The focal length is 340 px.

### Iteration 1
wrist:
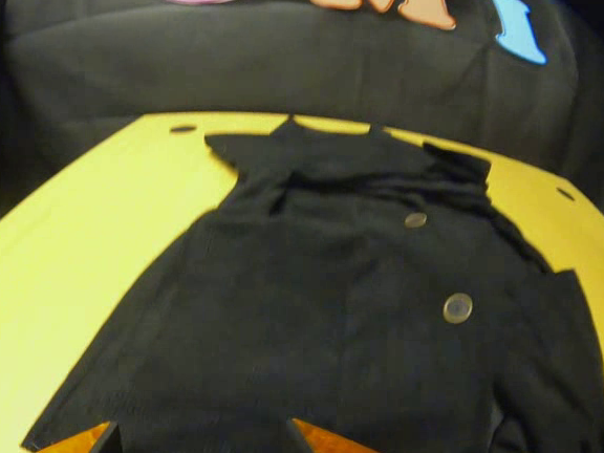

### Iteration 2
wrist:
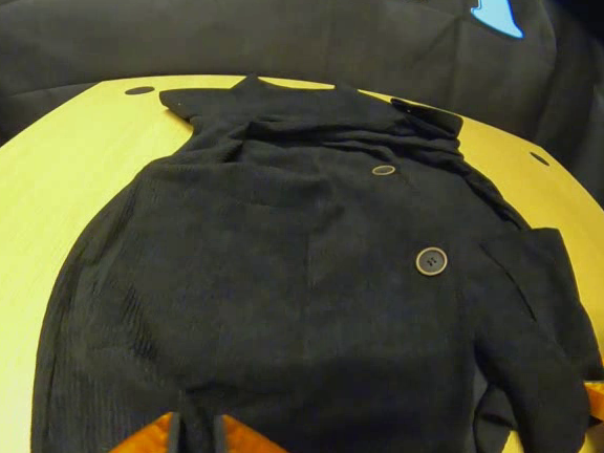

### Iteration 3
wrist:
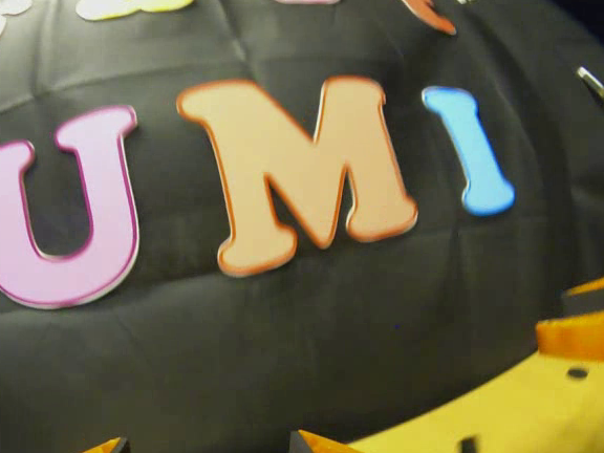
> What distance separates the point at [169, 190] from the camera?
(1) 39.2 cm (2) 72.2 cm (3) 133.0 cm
(1)
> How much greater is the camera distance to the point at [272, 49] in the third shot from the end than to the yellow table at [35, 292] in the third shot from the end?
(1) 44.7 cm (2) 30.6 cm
(1)
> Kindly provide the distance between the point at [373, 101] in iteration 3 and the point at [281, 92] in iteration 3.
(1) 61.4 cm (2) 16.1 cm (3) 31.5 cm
(2)
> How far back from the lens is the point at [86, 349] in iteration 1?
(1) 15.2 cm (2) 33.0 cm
(1)
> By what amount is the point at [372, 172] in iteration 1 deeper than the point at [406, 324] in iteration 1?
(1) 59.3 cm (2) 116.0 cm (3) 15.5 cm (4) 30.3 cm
(3)
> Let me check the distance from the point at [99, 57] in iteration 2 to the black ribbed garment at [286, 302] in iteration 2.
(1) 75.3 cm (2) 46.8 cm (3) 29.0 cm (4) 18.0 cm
(1)
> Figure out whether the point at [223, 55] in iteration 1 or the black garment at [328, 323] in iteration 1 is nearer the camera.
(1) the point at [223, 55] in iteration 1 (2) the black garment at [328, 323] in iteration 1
(2)
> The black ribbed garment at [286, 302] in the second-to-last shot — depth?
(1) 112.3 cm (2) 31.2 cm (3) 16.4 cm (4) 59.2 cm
(3)
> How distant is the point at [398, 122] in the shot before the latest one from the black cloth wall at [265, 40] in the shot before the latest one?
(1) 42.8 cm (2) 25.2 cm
(1)
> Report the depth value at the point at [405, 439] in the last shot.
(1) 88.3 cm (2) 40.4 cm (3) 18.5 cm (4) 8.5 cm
(2)
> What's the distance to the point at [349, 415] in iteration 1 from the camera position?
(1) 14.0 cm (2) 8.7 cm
(1)
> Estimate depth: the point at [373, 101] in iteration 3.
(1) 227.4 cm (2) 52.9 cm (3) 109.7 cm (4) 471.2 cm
(2)
